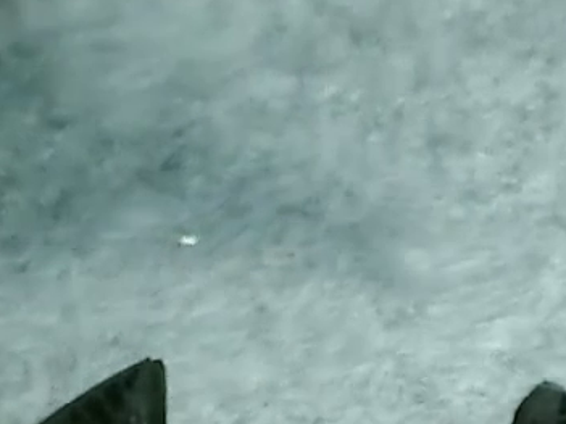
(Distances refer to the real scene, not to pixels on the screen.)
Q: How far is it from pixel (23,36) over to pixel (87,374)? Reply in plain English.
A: Straight line: 2.8 in.
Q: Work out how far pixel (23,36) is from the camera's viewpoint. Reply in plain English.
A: 5.0 in.
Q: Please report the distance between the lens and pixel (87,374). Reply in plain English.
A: The depth is 5.9 in.
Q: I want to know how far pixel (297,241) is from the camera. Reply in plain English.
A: It's about 5.7 in away.
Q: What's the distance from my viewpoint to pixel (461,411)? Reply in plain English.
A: Estimated at 6.4 in.
